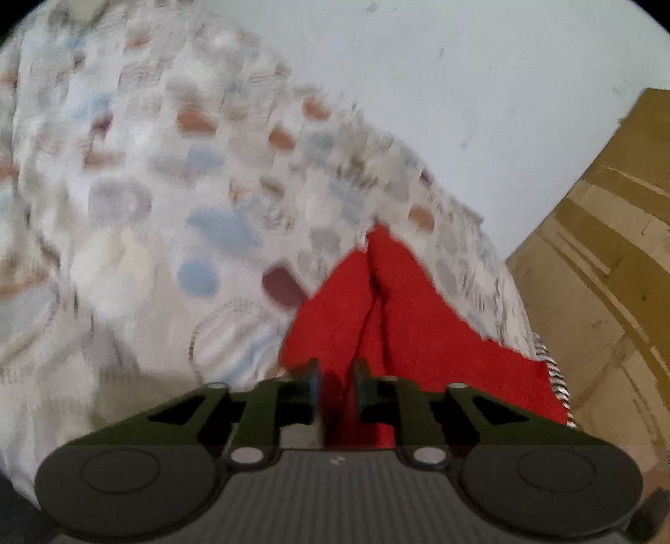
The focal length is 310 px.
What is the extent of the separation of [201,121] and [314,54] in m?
1.216

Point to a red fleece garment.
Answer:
(402, 318)

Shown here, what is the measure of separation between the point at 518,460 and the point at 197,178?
317mm

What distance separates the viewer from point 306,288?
260 mm

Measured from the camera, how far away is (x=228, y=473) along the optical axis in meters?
0.052

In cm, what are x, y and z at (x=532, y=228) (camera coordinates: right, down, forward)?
(106.9, -34.2, 145.0)

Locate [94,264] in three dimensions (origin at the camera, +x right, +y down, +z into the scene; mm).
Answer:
(-161, -17, 158)

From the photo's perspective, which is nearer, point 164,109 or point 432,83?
point 164,109

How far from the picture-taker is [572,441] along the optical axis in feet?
0.173

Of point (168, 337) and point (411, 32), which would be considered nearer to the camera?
point (168, 337)

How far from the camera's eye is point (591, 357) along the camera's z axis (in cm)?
79.5

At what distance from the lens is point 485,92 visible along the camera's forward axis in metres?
1.148

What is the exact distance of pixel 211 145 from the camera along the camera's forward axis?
0.335 meters

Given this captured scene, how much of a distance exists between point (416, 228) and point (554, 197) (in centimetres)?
136.1

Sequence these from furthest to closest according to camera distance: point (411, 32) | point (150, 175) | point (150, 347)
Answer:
1. point (411, 32)
2. point (150, 175)
3. point (150, 347)

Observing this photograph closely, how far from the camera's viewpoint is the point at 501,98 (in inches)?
45.12

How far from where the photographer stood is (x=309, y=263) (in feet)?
0.960

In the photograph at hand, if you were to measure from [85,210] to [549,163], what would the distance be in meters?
1.800

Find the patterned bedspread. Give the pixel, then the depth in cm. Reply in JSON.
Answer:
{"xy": [168, 209], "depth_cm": 22.3}
